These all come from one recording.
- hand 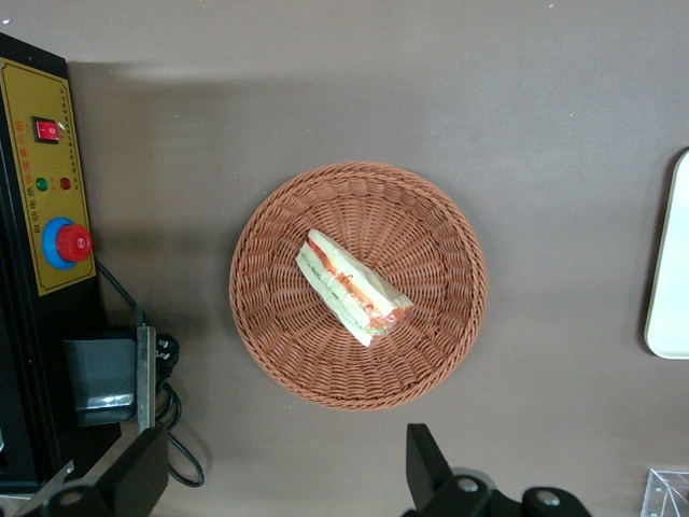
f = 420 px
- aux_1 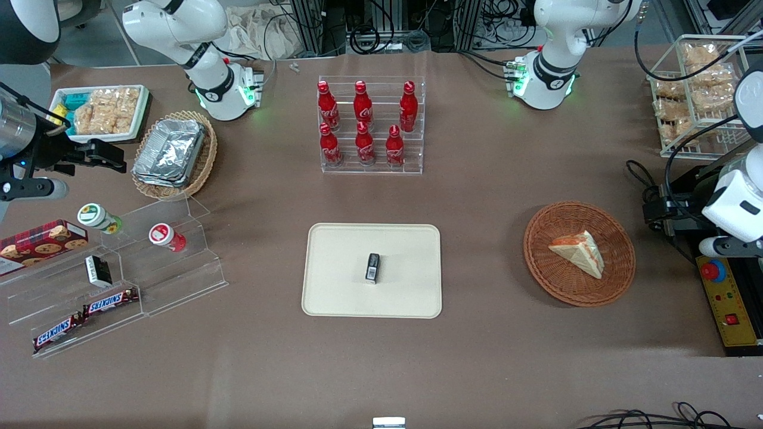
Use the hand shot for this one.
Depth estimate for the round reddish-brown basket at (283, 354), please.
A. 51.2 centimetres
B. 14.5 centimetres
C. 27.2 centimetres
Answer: A. 51.2 centimetres
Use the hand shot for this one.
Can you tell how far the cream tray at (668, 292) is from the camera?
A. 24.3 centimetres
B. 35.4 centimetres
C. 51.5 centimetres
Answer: C. 51.5 centimetres
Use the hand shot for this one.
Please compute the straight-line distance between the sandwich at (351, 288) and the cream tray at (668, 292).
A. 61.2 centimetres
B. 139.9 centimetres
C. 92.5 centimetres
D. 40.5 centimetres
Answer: D. 40.5 centimetres
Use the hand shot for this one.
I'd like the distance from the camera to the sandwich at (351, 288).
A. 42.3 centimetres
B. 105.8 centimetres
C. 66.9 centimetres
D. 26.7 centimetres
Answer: A. 42.3 centimetres
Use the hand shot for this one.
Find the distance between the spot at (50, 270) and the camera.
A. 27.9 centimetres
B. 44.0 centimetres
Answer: B. 44.0 centimetres
